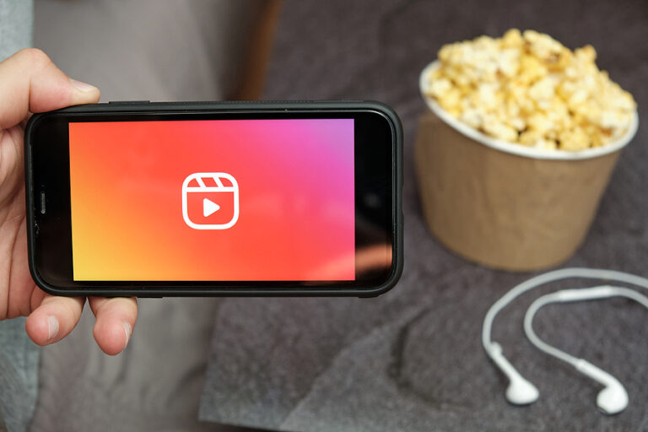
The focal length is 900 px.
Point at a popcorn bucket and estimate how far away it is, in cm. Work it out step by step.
Position in the image: (508, 192)
Edges: (417, 170), (594, 213)
Size in pixels = sqrt((594 - 417)^2 + (213 - 170)^2) = 182 px
True size: about 8.9 cm
Depth = focal length * true size / size in pixels = 900 * 8.9 / 182 = 44.0 cm
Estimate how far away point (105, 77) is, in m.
0.537
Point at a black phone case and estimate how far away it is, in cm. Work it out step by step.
Position in the image: (229, 108)
Edges: (27, 202), (402, 191)
Size in pixels = sqrt((402 - 27)^2 + (202 - 191)^2) = 375 px
True size: about 15.1 cm
Depth = focal length * true size / size in pixels = 900 * 15.1 / 375 = 36.2 cm
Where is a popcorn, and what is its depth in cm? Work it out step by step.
Position in the image: (531, 91)
Edges: (432, 71), (631, 115)
Size in pixels = sqrt((631 - 432)^2 + (115 - 71)^2) = 204 px
True size: about 9.4 cm
Depth = focal length * true size / size in pixels = 900 * 9.4 / 204 = 41.5 cm
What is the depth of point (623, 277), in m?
0.460
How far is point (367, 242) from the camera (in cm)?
36.8
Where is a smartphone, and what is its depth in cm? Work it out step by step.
Position in the image: (214, 200)
Edges: (27, 200), (399, 197)
Size in pixels = sqrt((399 - 27)^2 + (200 - 197)^2) = 372 px
True size: about 15.2 cm
Depth = focal length * true size / size in pixels = 900 * 15.2 / 372 = 36.8 cm
